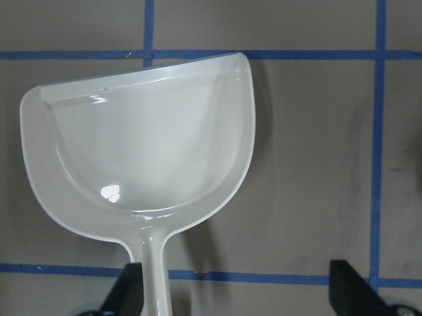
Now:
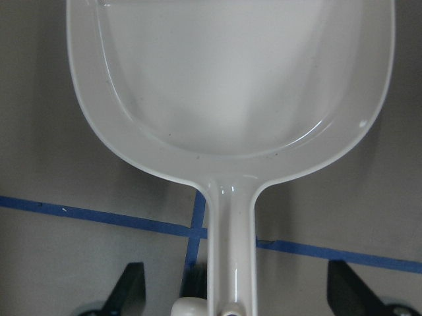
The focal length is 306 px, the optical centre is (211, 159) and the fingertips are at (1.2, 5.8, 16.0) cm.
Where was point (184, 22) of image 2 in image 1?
[114, 112]
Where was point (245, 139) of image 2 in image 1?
[172, 194]
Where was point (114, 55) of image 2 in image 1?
[63, 144]
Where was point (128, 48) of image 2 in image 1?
[73, 137]
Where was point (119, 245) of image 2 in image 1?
[85, 291]
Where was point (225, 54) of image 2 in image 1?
[147, 132]
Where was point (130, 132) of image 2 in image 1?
[77, 204]
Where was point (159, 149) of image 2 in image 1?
[103, 212]
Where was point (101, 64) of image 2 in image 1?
[52, 153]
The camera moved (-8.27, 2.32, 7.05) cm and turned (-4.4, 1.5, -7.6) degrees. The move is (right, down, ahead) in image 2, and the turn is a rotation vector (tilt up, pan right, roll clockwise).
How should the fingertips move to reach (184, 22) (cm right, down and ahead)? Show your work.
Same point in image 1: (114, 112)
Lens distortion: small
Without the rotation = (114, 112) rotated by (4.4, -1.5, 7.6) degrees = (112, 74)
Parallax in x = 112 − 184 = -72 px
Pixels from centre = 112 − 211 = -99 px
Depth = (focal length × move right − pixels from centre × move ahead) ÷ parallax = (306 × (-8.27) − (-99) × 7.05) ÷ (-72) = (-2530.62 − (-697.95)) ÷ (-72) = -1832.67 ÷ (-72) = 25.5 cm
Right of the camera = (x − centre x) × depth ÷ focal length = (184 − 211) × 25.5 ÷ 306 = -2.2 cm
Down from the camera = (y − centre y) × depth ÷ focal length = (22 − 159) × 25.5 ÷ 306 = -11.4 cm
Offset = (right, down, depth) − fingertips = (-2.2, -11.4, 25.5) − (1.2, 5.8, 16.0) = (-3.4, -17.2, 9.5) cm
If I closed now, would that point be between the fingertips? no
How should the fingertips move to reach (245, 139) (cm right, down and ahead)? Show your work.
Same point in image 1: (172, 194)
Lens distortion: small
Without the rotation = (172, 194) rotated by (4.4, -1.5, 7.6) degrees = (161, 165)
Parallax in x = 161 − 245 = -84 px
Pixels from centre = 161 − 211 = -50 px
Depth = (focal length × move right − pixels from centre × move ahead) ÷ parallax = (306 × (-8.27) − (-50) × 7.05) ÷ (-84) = (-2530.62 − (-352.5)) ÷ (-84) = -2178.12 ÷ (-84) = 25.9 cm
Right of the camera = (x − centre x) × depth ÷ focal length = (245 − 211) × 25.9 ÷ 306 = 2.9 cm
Down from the camera = (y − centre y) × depth ÷ focal length = (139 − 159) × 25.9 ÷ 306 = -1.7 cm
Offset = (right, down, depth) − fingertips = (2.9, -1.7, 25.9) − (1.2, 5.8, 16.0) = (1.7, -7.5, 9.9) cm
If I closed now, would that point be between the fingertips? no
